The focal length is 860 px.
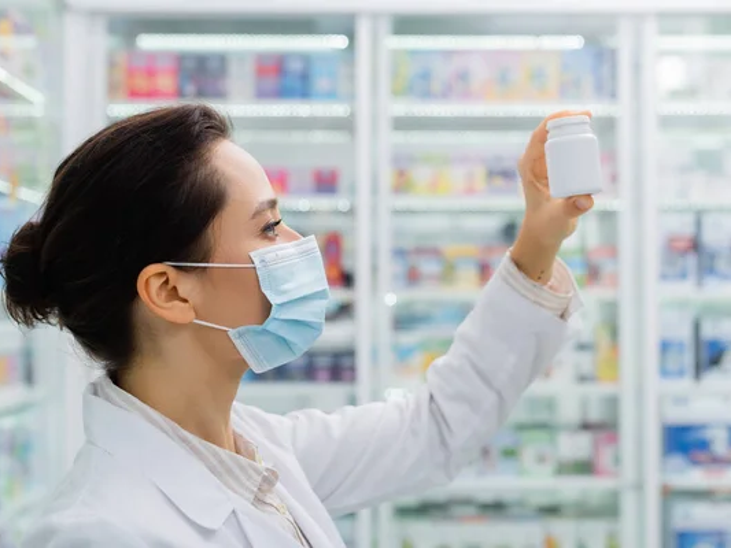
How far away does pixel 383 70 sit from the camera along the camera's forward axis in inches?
140

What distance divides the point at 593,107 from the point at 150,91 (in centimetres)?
190

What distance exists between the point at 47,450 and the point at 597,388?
2.33 meters

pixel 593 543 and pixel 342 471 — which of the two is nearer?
pixel 342 471

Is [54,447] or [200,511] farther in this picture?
[54,447]

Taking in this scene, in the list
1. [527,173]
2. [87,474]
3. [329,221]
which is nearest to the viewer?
[87,474]

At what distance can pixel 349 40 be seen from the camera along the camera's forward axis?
384cm

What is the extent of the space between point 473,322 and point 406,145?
2.60m

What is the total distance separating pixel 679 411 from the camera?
3.73 metres

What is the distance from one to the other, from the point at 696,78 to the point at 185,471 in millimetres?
3350

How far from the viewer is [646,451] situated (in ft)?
11.7

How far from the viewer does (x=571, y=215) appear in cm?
127

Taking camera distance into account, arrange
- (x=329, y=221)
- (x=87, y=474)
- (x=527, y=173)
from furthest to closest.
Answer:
(x=329, y=221)
(x=527, y=173)
(x=87, y=474)

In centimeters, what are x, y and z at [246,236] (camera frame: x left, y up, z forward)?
(16, 5, 115)

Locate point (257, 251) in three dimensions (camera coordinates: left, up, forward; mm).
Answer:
(147, 31, 1159)

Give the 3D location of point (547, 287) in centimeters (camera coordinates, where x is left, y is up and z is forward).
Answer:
(-29, -2, 136)

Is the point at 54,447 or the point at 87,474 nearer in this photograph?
the point at 87,474

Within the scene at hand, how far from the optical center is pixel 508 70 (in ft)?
12.2

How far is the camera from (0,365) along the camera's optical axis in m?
3.15

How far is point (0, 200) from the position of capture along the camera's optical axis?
3208 millimetres

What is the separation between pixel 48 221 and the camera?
3.57 ft

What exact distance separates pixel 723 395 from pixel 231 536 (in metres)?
3.21

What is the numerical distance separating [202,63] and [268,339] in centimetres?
283
